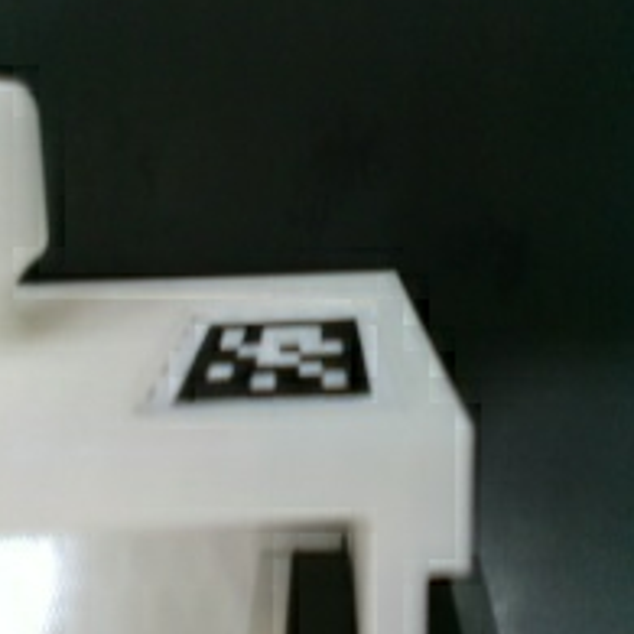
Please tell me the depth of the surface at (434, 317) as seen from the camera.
90 millimetres.
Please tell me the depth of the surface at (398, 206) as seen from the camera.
88 millimetres.
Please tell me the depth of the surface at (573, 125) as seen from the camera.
85 millimetres.
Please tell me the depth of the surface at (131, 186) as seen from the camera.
88 millimetres.
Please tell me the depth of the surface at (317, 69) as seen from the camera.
85 millimetres.
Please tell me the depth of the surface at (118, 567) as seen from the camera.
76 millimetres.
